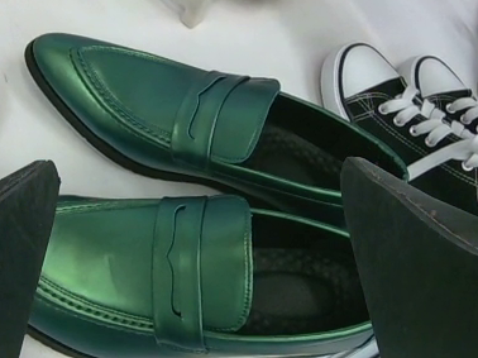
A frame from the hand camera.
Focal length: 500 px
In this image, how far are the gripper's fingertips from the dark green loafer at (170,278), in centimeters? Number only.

16.4

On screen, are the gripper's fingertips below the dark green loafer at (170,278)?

no

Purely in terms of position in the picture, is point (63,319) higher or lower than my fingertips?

lower

